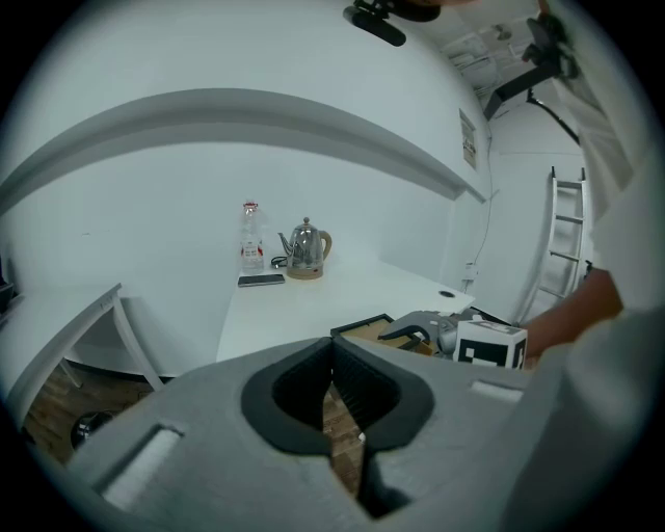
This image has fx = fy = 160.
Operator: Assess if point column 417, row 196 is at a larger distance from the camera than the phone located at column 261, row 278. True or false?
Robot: True
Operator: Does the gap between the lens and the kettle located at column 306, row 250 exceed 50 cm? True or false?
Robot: True
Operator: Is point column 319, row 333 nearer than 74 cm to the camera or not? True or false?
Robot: True
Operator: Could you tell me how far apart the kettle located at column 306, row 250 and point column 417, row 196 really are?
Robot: ~95.2 cm
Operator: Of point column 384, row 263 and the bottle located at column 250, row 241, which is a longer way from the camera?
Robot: point column 384, row 263
